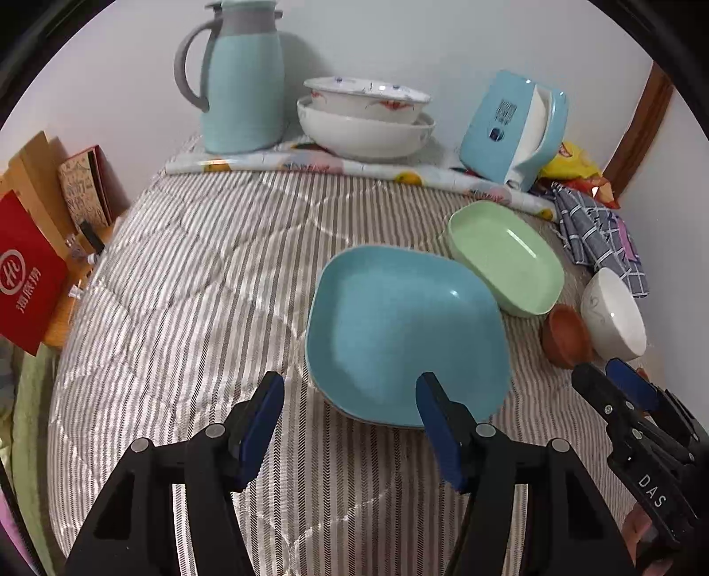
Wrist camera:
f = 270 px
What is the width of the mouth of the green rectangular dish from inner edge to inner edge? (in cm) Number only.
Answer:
14.4
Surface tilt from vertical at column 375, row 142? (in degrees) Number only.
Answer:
15
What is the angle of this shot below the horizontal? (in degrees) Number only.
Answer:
54
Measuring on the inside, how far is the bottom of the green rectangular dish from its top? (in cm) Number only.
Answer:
2.8
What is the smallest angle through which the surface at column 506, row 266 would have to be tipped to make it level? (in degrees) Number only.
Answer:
0
